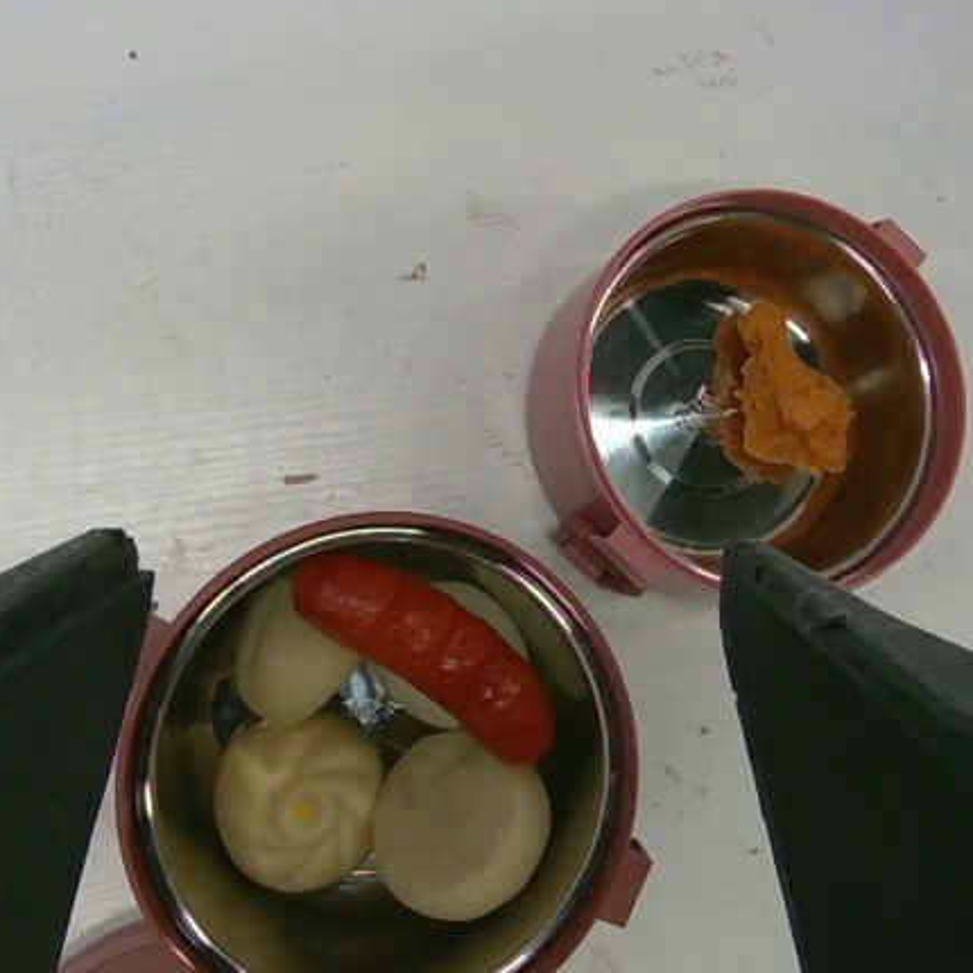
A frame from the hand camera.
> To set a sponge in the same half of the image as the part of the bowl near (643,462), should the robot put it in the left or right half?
right
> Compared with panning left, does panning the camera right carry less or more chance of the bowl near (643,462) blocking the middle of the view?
more
